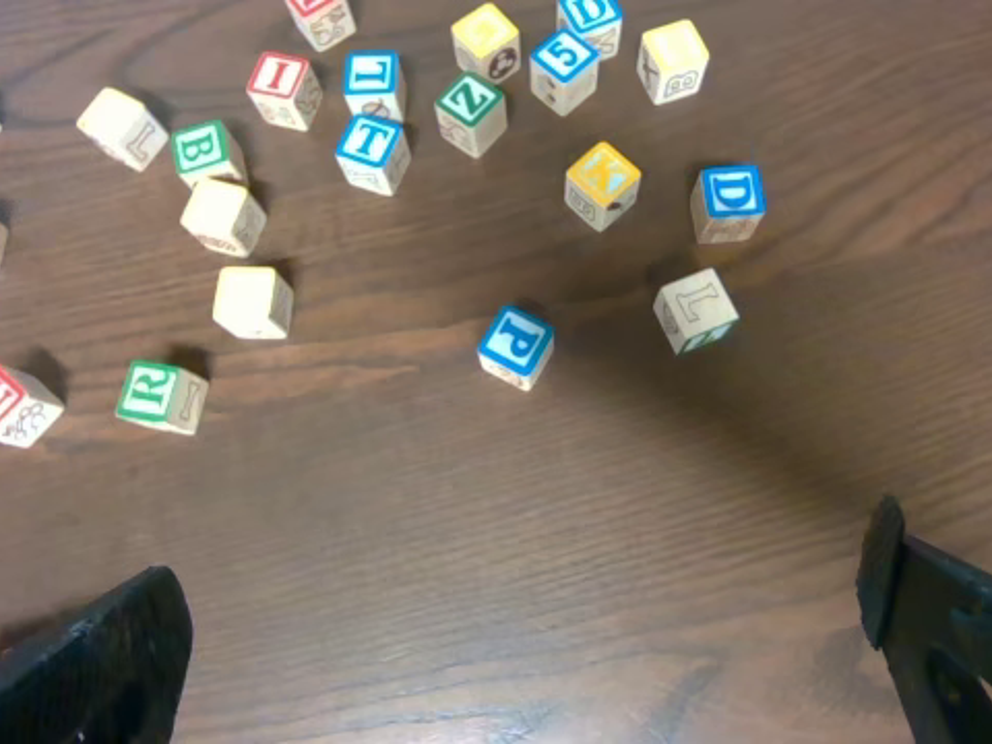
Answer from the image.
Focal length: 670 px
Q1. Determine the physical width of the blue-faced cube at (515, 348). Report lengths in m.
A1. 0.034

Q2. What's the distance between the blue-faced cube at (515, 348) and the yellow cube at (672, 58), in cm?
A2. 19.7

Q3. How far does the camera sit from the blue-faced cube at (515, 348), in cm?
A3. 33.6

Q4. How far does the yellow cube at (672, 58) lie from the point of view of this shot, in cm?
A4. 38.4

